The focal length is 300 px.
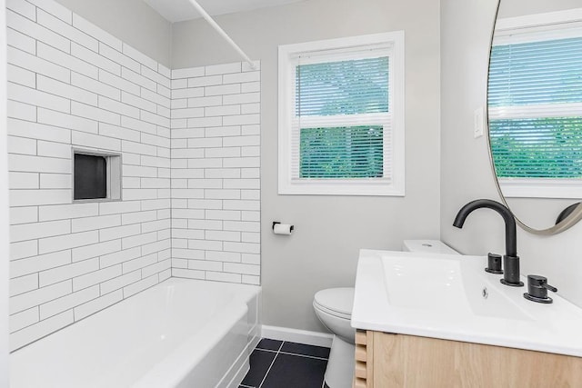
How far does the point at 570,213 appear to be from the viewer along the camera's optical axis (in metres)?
0.79

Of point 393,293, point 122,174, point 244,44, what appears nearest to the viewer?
point 393,293

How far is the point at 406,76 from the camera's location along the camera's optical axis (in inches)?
81.5

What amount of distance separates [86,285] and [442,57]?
2.68 meters

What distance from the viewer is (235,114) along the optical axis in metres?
2.39

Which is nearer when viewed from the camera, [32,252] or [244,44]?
[32,252]

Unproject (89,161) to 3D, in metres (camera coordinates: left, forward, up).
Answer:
(1.24, 1.84, 0.20)

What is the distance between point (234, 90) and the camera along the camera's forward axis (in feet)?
7.85

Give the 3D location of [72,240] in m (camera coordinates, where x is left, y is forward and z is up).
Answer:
(1.24, 1.69, -0.26)

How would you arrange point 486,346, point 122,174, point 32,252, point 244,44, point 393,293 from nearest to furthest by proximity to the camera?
point 486,346 < point 393,293 < point 32,252 < point 122,174 < point 244,44

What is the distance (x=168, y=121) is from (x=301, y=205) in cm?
134

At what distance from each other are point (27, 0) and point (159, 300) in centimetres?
195

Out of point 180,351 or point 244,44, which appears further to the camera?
point 244,44

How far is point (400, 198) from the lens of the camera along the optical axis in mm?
2104

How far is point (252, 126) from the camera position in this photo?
2346mm

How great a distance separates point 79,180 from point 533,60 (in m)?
2.18

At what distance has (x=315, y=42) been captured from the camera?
2225 millimetres

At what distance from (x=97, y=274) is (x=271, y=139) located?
1.48 m

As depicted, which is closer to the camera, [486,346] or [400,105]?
[486,346]

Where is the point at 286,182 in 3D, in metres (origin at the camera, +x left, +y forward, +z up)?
(0.03, 2.29, 0.09)

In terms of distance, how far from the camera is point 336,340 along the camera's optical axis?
1.83 metres

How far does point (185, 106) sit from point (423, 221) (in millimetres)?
2085

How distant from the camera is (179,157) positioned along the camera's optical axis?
252 centimetres
